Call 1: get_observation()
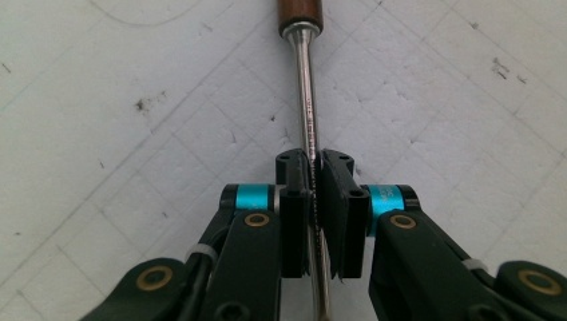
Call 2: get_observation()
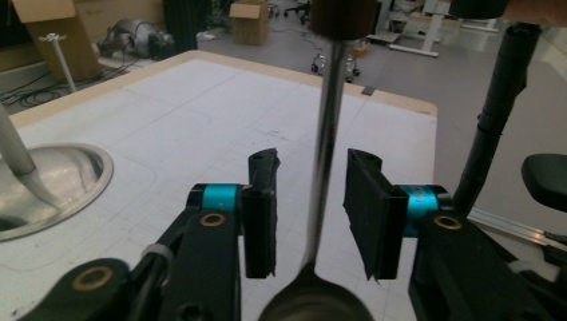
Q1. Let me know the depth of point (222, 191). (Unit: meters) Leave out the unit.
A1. 0.085

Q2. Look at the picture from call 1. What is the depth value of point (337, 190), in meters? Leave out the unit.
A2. 0.076

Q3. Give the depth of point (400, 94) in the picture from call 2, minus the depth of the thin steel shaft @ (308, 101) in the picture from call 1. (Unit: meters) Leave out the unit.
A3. 2.018

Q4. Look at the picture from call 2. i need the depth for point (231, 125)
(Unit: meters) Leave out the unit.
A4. 0.417

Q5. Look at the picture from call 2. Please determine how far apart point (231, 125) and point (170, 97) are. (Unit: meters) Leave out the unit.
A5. 0.138

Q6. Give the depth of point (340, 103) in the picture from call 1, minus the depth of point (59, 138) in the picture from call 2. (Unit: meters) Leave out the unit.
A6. -0.249

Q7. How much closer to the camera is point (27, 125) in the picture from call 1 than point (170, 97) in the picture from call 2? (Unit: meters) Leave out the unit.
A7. 0.362

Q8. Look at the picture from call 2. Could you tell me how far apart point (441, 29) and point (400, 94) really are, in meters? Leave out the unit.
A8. 1.986

